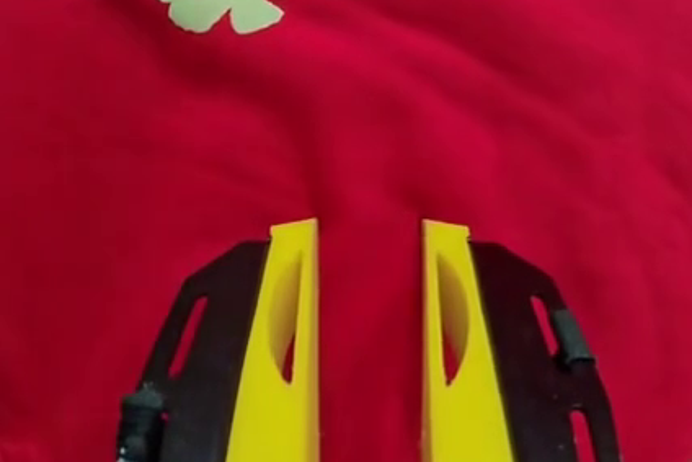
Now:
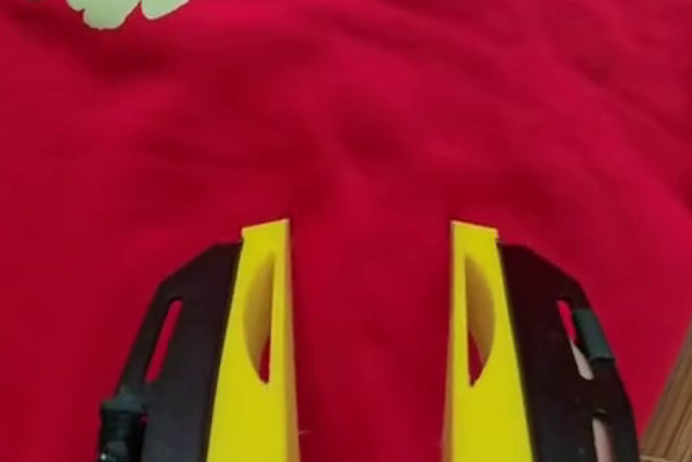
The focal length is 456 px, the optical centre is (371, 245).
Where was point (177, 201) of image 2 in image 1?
[240, 226]
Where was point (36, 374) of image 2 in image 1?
[78, 351]
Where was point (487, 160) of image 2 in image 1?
[552, 253]
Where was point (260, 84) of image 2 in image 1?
[342, 126]
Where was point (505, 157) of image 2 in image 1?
[570, 253]
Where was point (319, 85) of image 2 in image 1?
[401, 141]
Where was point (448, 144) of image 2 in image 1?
[518, 229]
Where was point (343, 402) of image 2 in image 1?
[365, 445]
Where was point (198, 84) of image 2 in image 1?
[278, 111]
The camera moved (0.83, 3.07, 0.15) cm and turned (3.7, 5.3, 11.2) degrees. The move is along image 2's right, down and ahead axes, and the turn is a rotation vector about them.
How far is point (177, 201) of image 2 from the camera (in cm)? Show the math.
Match in image 1: (240, 226)
Lens distortion: too large to triangulate
Depth by eye ≈ 15.9 cm
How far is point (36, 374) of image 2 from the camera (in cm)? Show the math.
Match in image 1: (78, 351)
Lens distortion: too large to triangulate
Depth by eye ≈ 16.4 cm
